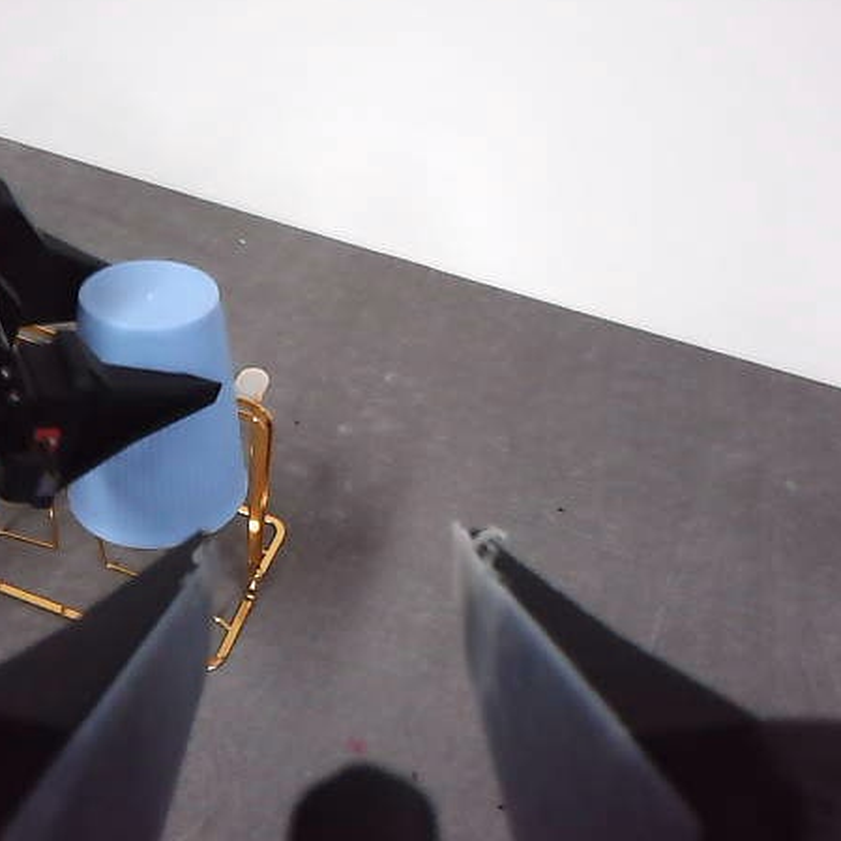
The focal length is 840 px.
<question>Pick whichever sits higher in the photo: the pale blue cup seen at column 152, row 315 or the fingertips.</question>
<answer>the pale blue cup seen at column 152, row 315</answer>
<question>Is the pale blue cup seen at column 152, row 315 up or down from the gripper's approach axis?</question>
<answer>down</answer>
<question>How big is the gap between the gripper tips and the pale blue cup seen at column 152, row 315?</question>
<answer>23.1 centimetres</answer>
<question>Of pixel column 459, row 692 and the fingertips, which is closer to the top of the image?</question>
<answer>the fingertips</answer>
